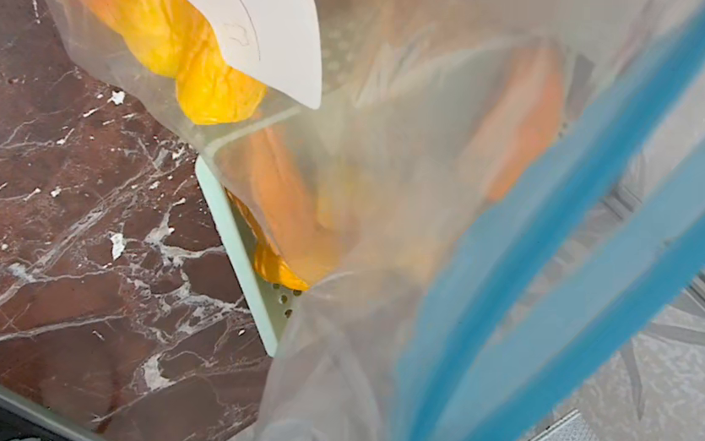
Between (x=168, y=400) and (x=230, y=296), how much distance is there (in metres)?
0.160

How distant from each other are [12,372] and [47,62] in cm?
28.9

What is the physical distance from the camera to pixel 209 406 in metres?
0.692

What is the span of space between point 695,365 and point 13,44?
82.8cm

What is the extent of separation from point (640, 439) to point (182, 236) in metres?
0.613

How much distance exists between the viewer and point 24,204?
1.258 ft

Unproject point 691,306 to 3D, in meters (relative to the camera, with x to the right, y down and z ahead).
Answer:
(0.460, 0.103, 0.805)

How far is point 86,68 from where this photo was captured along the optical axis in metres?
0.337

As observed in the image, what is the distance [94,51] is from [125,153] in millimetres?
85

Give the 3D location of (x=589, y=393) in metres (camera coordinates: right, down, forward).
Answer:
(0.309, 0.205, 0.783)

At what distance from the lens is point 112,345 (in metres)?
0.532

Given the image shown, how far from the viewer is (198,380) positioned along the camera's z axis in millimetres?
642

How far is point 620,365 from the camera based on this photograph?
2.595ft

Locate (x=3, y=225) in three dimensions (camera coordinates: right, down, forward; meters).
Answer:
(-0.242, 0.001, 0.389)

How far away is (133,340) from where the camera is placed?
540 millimetres

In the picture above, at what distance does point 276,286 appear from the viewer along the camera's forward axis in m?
0.459

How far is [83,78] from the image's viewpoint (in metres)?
0.342
